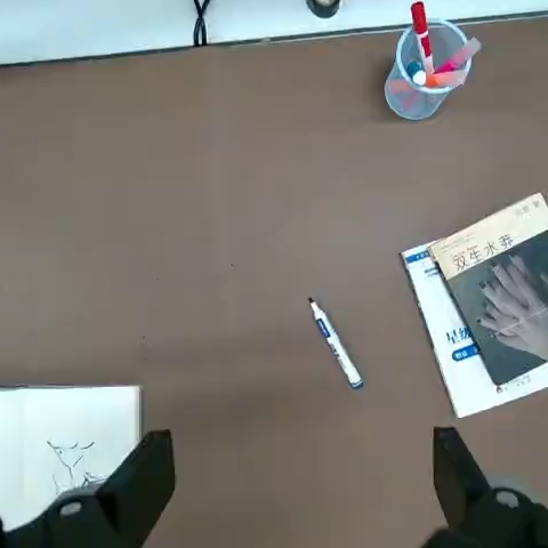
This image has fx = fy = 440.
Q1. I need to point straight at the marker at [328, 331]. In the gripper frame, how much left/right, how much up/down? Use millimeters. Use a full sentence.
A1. The in-plane displacement from the gripper axis to the marker at [328, 331] amounts to 3 mm to the right and 71 mm down.

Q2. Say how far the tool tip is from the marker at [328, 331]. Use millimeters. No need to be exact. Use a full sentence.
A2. From the fingertips, the distance to the marker at [328, 331] comes to 439 mm.

